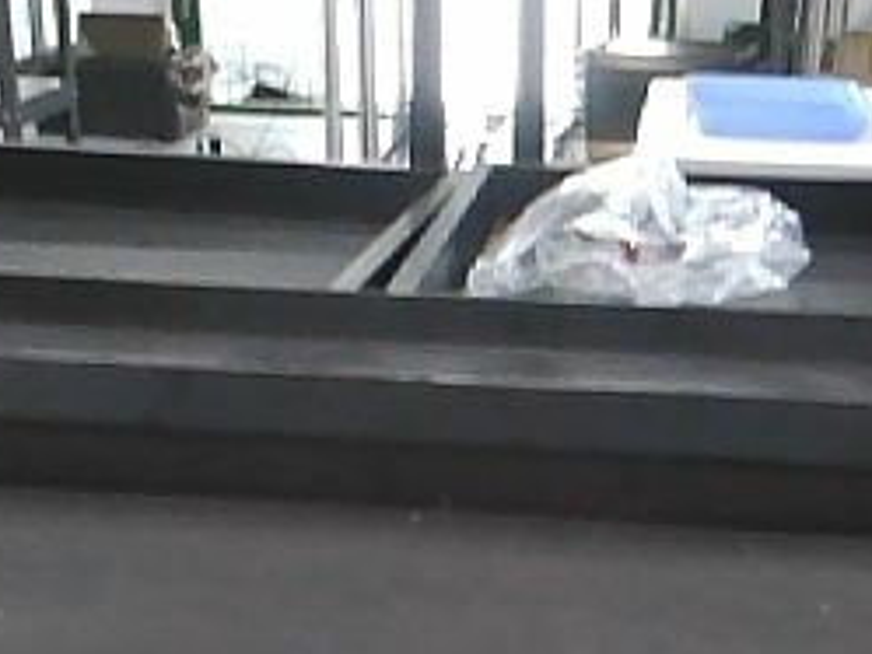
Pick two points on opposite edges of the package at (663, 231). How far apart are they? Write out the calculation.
Actual size ≈ 27.0 cm
Opposite edges: (516, 222), (799, 240)
Apparent size = √((799 - 516)² + (240 - 222)²) = 284 px
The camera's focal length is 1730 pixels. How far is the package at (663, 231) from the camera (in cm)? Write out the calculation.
Distance = focal length × actual size / apparent size = 1730 × 27.0 / 284 = 164.5 cm
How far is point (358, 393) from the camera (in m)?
0.939
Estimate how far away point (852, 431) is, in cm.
92.2
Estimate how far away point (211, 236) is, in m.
1.767
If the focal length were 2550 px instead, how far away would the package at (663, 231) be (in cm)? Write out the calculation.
Distance = focal length × actual size / apparent size = 2550 × 27.0 / 284 = 242.4 cm
